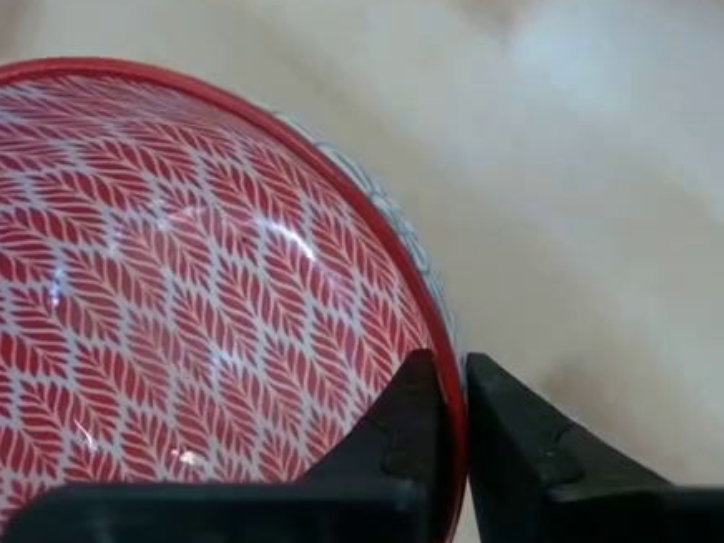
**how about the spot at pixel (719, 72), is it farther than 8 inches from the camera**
no

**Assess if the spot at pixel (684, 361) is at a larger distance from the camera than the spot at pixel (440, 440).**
yes

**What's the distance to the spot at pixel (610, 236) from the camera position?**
6.3 inches

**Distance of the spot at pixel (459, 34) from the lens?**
6.6 inches

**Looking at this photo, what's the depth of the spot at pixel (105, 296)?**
5.1 inches

